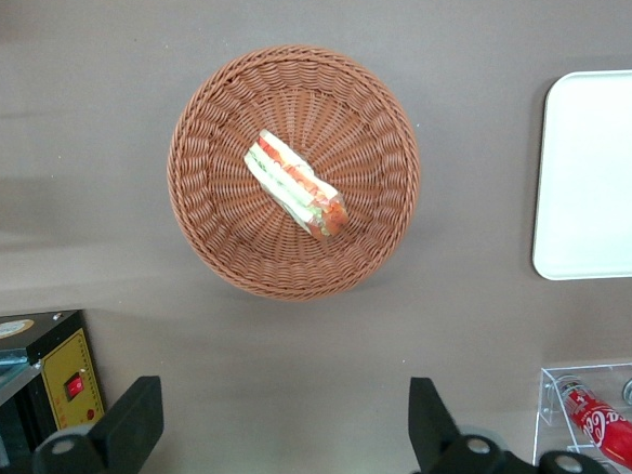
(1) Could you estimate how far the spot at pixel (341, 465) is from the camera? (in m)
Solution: Around 0.640 m.
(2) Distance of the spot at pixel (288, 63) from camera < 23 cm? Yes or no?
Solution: No.
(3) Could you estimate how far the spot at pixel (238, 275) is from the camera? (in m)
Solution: Around 0.518 m.
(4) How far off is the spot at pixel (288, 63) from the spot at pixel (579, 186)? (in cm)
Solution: Around 40.3 cm.
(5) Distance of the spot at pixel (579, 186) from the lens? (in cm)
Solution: Around 54.5 cm.
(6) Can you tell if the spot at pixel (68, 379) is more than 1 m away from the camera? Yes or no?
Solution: No.
